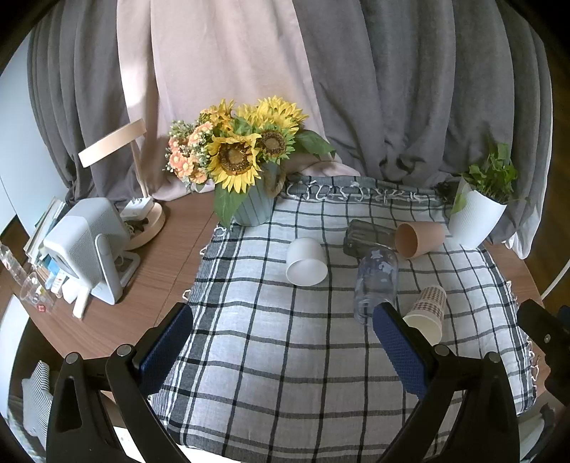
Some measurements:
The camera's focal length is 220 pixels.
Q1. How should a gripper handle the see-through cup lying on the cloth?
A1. Gently, with a light squeeze

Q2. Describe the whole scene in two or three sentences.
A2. Several cups, most of them lying on their sides, are on a black and white checked cloth over a wooden table. Sunflowers, a potted plant and a white lamp stand around them, with grey and pale curtains behind. Black gripper parts show along the lower edges of the view.

Q3. Which is farther out, the checked paper cup at [427, 313] or the white cup at [305, 261]?
A3. the white cup

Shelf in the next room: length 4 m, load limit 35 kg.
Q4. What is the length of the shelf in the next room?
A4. The shelf in the next room is 4 m long.

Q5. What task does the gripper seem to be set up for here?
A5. It seems to be getting ready to pick up or sort the cups on the table.

